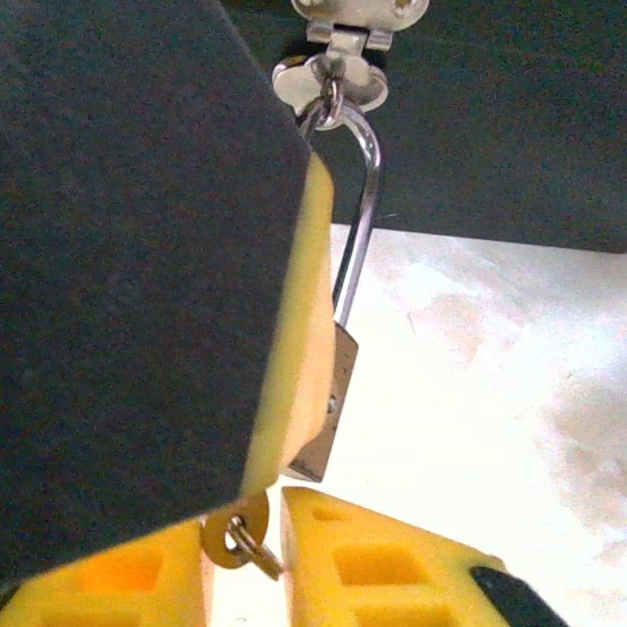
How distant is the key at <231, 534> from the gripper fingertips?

The key at <231, 534> is 19mm away.

